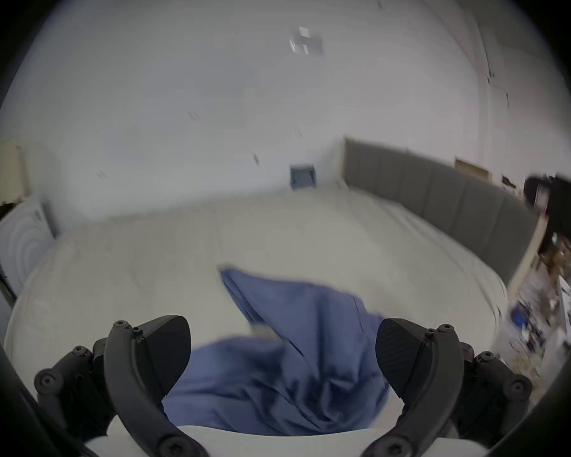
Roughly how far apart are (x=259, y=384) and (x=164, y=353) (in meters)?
0.253

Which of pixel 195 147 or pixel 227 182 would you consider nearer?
pixel 195 147

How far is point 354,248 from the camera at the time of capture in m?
0.534

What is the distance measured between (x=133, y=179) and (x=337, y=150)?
1.328 meters

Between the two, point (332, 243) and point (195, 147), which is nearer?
point (332, 243)

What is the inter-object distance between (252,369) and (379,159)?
3.297 feet

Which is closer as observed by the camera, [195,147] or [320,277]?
[320,277]

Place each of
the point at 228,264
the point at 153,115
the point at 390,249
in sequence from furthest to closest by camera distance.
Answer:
the point at 153,115
the point at 390,249
the point at 228,264

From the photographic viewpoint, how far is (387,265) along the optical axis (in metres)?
0.463

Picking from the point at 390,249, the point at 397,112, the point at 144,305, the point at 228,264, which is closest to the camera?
the point at 144,305

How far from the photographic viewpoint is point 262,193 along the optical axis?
100.7cm

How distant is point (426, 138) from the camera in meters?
1.407

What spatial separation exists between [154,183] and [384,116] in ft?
5.620

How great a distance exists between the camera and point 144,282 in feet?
1.245

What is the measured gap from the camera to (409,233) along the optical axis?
58.7cm

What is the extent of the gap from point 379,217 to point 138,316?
34.64 inches

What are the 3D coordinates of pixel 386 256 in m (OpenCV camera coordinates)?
(0.309, 0.086, 0.493)

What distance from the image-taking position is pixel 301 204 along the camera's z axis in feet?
2.713

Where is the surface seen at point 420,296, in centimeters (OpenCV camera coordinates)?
(35.1, 17.5, 36.1)

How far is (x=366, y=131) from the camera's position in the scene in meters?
1.173

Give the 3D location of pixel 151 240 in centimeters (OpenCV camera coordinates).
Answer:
(-50.7, 4.4, 56.0)

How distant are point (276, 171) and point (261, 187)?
13.6 cm

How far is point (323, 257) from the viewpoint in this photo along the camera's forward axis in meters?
0.503
